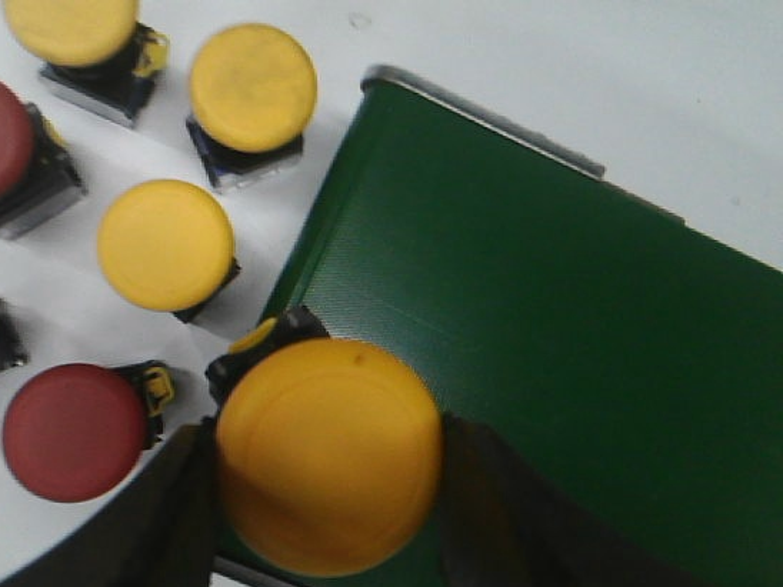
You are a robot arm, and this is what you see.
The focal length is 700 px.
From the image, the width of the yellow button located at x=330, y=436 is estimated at 1.5 inches.
